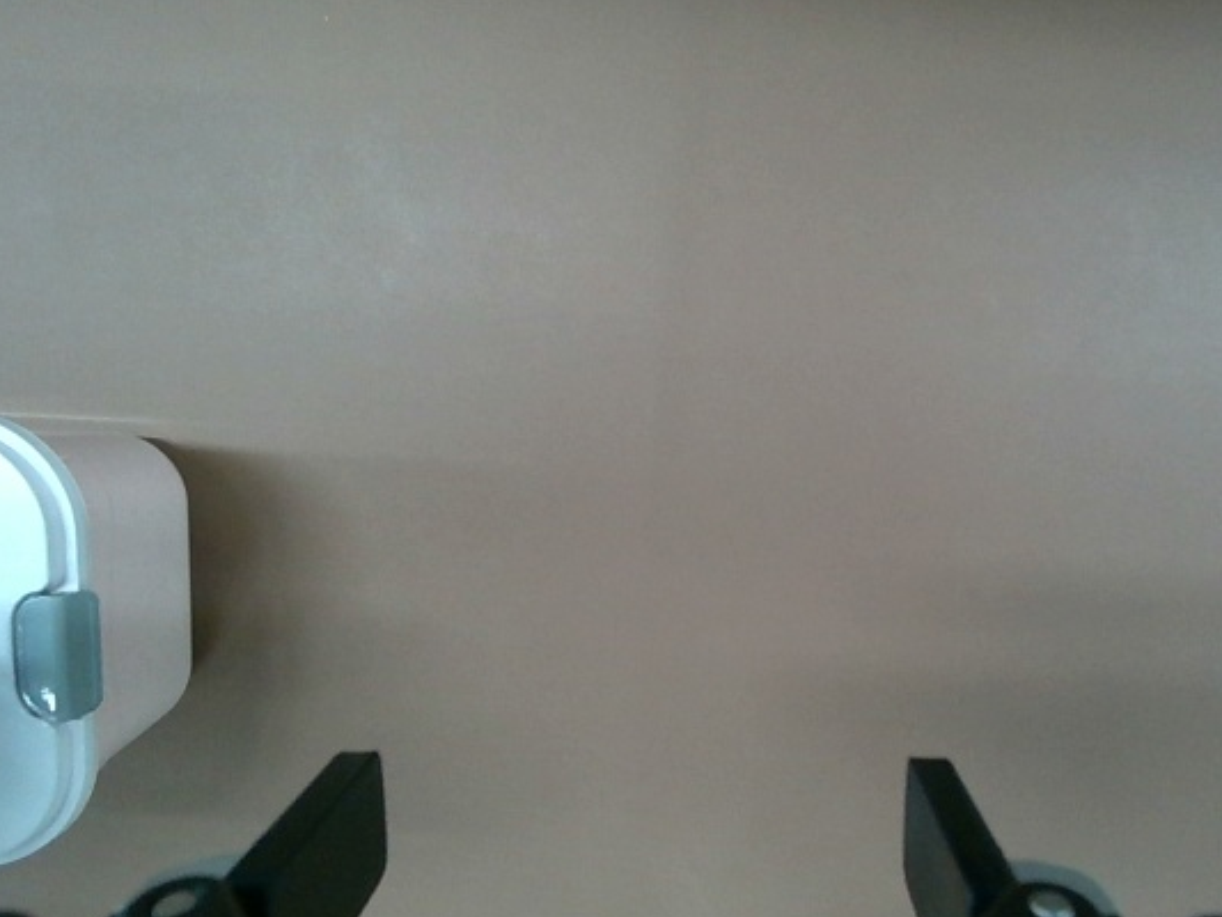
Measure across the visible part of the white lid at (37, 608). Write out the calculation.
Physical size: about 20.8 cm
Edge pixels: (37, 439), (37, 847)
Apparent size = 847 - 439 = 408 px
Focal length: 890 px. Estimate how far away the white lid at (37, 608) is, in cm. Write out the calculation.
Depth = focal length * physical size / apparent size = 890 * 20.8 / 408 = 45.4 cm
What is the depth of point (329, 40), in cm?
55.5
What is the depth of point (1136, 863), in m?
0.603
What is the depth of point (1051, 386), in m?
0.570
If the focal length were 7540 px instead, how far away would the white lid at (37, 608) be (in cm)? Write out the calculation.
Depth = focal length * physical size / apparent size = 7540 * 20.8 / 408 = 384.4 cm
